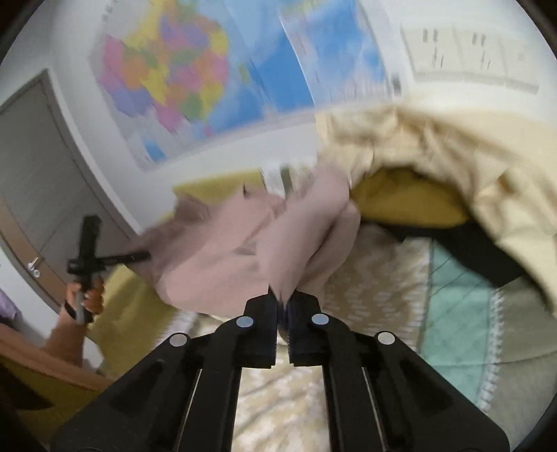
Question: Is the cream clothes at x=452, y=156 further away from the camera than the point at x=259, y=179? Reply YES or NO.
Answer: NO

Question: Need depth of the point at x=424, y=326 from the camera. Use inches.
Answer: 6.1 in

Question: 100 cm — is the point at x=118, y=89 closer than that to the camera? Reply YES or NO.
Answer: YES

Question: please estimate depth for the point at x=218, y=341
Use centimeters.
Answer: 6.4 cm

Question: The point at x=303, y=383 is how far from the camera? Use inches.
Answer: 6.3 in

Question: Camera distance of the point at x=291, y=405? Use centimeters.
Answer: 14.3 cm

